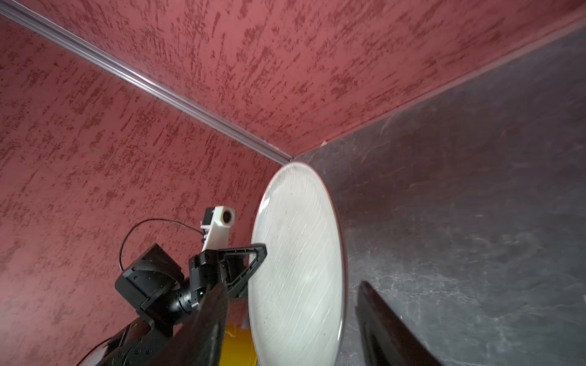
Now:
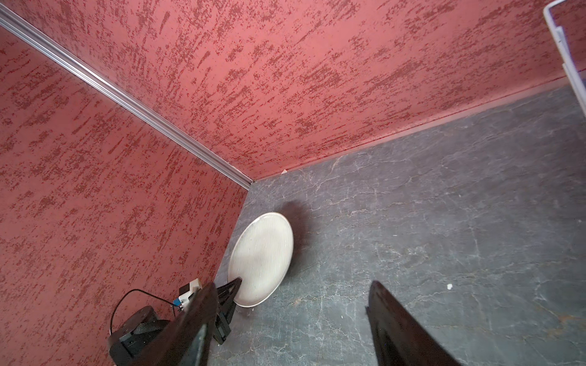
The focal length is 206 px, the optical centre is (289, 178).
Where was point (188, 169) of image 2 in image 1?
[226, 152]
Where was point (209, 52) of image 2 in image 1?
[219, 13]
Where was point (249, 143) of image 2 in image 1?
[281, 116]
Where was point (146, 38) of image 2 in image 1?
[158, 16]
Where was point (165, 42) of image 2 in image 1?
[175, 15]
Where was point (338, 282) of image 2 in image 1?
[395, 274]
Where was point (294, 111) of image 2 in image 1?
[326, 67]
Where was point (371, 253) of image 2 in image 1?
[441, 239]
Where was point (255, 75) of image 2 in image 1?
[274, 29]
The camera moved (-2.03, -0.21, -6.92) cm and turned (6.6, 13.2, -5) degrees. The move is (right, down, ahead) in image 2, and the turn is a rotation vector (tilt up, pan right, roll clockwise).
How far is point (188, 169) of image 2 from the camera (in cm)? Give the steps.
Same point in image 1: (226, 152)
Lens distortion: small
Without the rotation = (226, 152) rotated by (-6.6, -13.2, 5) degrees = (172, 166)
Parallax in x = 172 − 188 = -16 px
Pixels from centre = 172 − 289 = -117 px
Depth = (focal length × move right − pixels from centre × move ahead) ÷ parallax = (206 × (-2.03) − (-117) × (-6.92)) ÷ (-16) = (-418.18 − 809.64) ÷ (-16) = -1227.82 ÷ (-16) = 76.7 cm
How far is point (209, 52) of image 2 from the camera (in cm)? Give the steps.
Same point in image 1: (219, 13)
Lens distortion: small, but non-square pixels can throw off triangulation
Depth ≈ 44.2 cm
